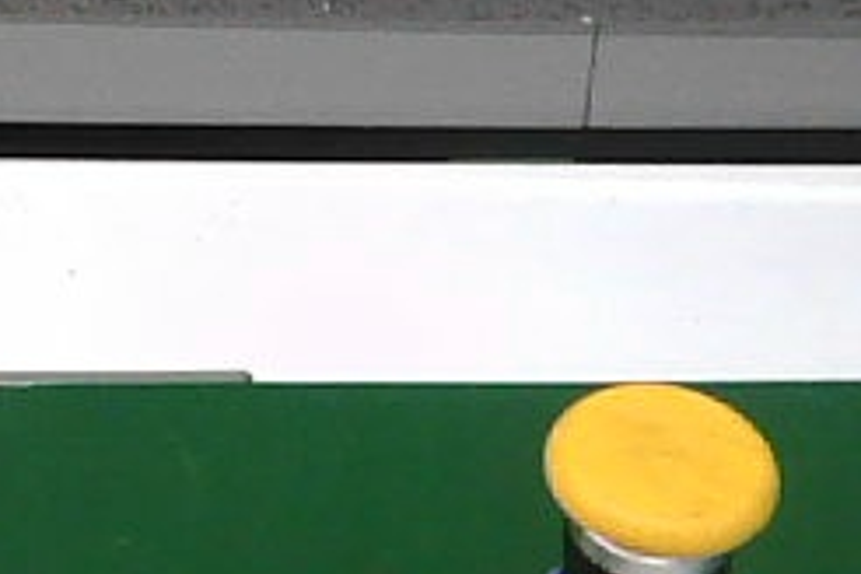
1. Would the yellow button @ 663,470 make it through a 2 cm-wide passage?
No.
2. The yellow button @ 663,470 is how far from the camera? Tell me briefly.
The range from the camera to the yellow button @ 663,470 is 27.9 cm.
